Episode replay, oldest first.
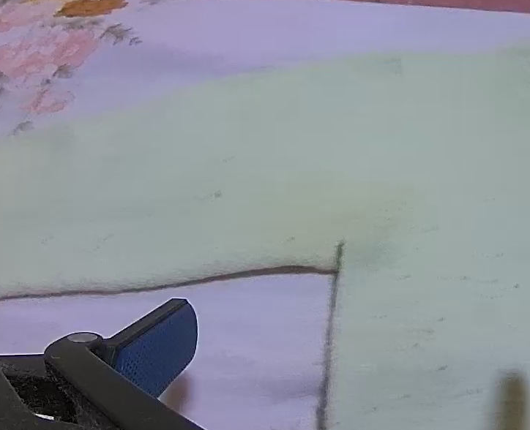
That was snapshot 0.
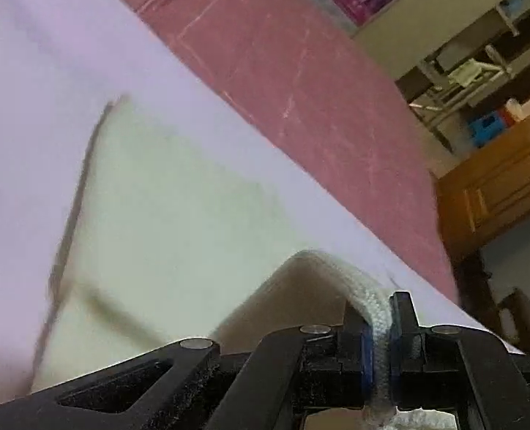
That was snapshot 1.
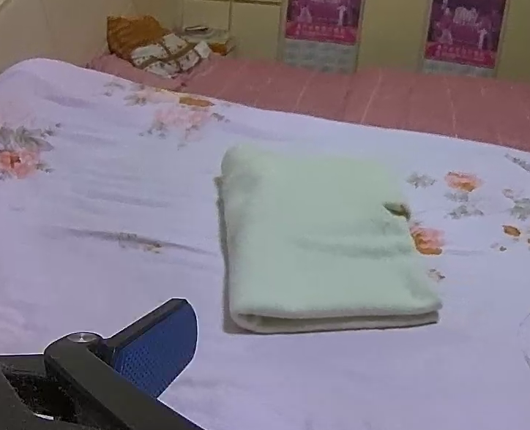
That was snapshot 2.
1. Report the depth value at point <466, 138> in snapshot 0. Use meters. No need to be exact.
0.24 m
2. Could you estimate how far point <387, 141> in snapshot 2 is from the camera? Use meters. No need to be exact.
0.80 m
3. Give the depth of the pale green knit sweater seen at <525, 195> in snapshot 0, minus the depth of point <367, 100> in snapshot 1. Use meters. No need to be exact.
-1.50 m
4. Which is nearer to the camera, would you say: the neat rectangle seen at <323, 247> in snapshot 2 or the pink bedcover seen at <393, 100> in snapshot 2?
The neat rectangle
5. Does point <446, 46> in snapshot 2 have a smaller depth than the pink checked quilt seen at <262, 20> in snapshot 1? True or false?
False
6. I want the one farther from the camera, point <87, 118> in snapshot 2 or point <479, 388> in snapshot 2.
Point <87, 118> in snapshot 2
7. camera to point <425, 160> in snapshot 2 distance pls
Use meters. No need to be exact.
0.75 m
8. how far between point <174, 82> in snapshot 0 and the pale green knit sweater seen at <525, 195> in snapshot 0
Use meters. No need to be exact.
0.20 m
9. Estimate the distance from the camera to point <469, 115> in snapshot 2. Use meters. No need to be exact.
1.81 m
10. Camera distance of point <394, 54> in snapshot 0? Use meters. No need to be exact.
0.31 m
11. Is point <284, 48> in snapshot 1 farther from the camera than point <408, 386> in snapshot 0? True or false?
True
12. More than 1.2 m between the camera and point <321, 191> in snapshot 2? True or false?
False
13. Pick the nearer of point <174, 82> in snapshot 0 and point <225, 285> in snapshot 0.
Point <225, 285> in snapshot 0
